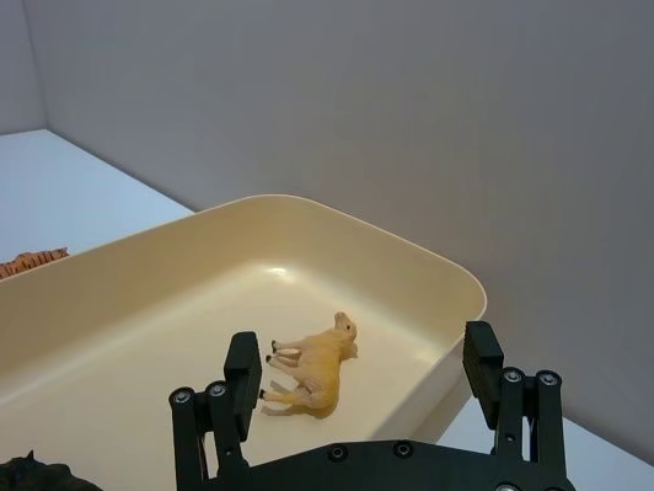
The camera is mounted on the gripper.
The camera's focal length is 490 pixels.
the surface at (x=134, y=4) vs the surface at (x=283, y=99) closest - the surface at (x=283, y=99)
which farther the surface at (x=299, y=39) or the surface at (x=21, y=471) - the surface at (x=299, y=39)
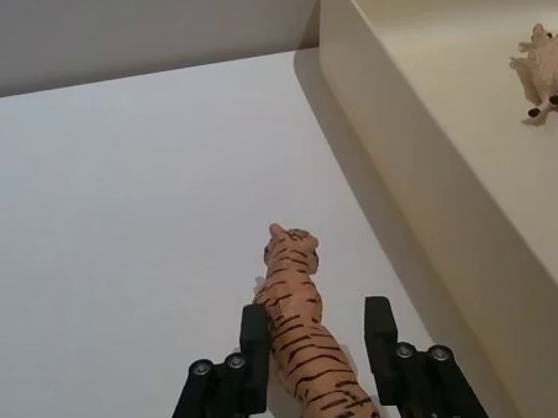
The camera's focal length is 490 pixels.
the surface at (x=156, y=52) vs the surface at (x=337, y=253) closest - the surface at (x=337, y=253)
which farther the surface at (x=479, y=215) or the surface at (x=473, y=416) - the surface at (x=479, y=215)
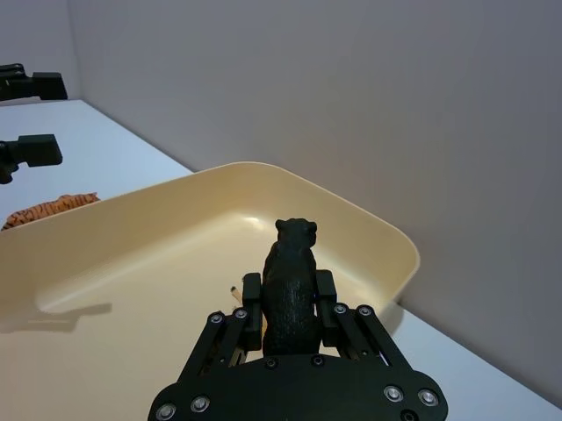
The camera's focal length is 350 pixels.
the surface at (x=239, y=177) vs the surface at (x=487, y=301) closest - the surface at (x=487, y=301)
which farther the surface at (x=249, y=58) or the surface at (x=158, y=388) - the surface at (x=249, y=58)
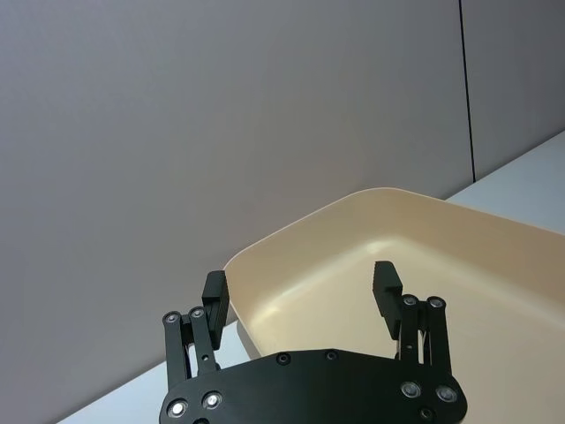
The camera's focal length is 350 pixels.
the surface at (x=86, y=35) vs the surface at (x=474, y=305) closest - the surface at (x=86, y=35)
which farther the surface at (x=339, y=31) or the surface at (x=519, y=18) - the surface at (x=519, y=18)
